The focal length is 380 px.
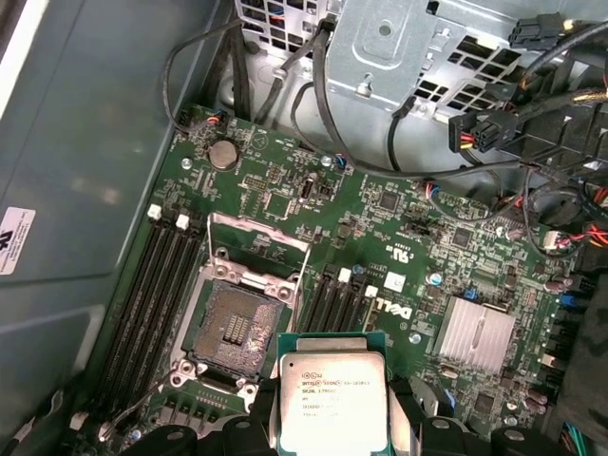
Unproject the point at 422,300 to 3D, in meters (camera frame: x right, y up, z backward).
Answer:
(0.085, -0.048, -0.266)

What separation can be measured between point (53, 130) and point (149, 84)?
0.255 feet

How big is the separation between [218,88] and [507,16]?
7.77 inches

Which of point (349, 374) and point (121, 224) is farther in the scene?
point (121, 224)

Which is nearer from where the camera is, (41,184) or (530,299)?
(41,184)

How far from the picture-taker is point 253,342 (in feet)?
0.858

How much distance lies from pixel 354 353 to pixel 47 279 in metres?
0.160

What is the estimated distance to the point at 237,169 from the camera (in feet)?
0.887

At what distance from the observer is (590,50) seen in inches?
7.38

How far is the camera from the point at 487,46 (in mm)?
204

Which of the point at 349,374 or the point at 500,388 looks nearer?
the point at 349,374

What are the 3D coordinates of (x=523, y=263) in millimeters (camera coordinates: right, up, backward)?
(160, -22, -269)

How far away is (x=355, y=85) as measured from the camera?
0.192 meters

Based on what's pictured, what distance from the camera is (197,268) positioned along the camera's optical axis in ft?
0.874

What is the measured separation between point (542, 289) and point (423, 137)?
0.140 m

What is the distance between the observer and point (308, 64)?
0.928 feet

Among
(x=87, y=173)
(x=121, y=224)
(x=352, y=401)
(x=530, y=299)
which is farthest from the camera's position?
(x=530, y=299)

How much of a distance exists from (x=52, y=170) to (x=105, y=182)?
45mm

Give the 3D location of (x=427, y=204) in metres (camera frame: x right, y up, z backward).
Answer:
(0.090, 0.021, -0.271)

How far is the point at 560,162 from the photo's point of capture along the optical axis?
0.707 ft

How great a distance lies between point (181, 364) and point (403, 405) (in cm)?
17.4

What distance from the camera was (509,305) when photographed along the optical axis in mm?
266

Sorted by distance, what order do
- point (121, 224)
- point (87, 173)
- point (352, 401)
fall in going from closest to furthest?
point (352, 401), point (87, 173), point (121, 224)
